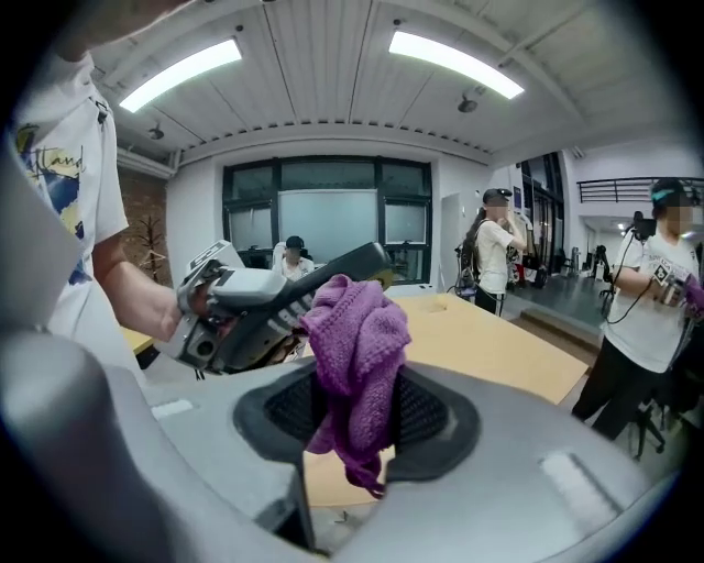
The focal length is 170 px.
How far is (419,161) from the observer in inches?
91.06

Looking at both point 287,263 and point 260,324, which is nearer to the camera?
point 260,324

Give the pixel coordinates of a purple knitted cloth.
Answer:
[354,346]

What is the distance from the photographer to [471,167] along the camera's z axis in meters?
2.164

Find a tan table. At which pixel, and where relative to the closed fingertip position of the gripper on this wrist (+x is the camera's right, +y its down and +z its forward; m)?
(495, 352), offset (0.518, 0.216, 0.375)

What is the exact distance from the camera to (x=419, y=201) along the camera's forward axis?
2487 millimetres

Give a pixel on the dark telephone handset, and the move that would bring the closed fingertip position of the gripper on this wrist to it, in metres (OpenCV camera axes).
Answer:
(350, 264), offset (0.002, -0.065, 0.027)

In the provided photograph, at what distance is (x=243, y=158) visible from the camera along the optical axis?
187.3 centimetres

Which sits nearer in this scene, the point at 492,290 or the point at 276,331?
the point at 276,331

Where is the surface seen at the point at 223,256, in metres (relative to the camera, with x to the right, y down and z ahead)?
(-0.158, -0.027, 0.166)

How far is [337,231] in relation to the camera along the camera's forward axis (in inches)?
95.99

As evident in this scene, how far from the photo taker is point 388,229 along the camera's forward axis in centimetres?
255.2

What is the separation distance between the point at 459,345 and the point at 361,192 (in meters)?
2.432

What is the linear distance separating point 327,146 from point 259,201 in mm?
1283

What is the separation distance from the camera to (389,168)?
2.375 meters

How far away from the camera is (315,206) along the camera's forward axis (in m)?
2.315

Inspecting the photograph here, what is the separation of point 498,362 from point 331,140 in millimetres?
2704

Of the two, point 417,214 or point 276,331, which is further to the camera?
point 417,214

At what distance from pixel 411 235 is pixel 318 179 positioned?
172.9cm

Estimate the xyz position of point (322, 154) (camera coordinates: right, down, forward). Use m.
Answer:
(-0.524, -1.916, 2.165)
